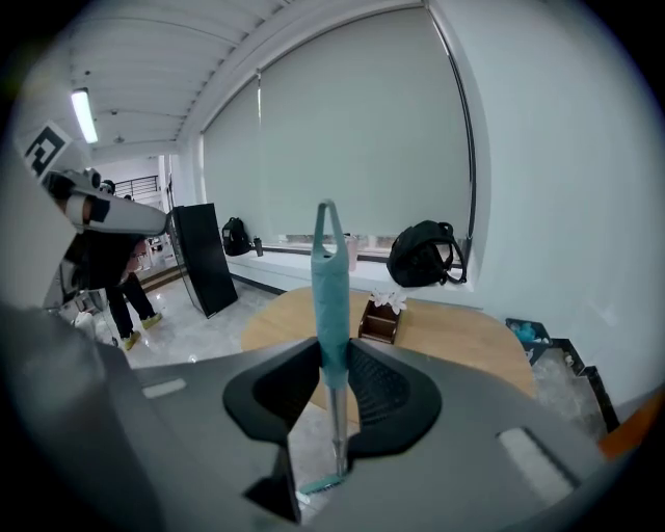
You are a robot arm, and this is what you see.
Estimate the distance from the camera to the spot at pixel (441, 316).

~0.504 m.

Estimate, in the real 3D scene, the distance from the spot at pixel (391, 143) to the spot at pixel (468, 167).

~0.497 m.

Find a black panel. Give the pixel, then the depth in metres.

(203, 255), 1.228 m

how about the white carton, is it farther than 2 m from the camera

I don't see the white carton anywhere in the frame.

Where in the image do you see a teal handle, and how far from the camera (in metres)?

(329, 292), 0.091 m

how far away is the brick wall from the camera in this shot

I can't spot any brick wall.

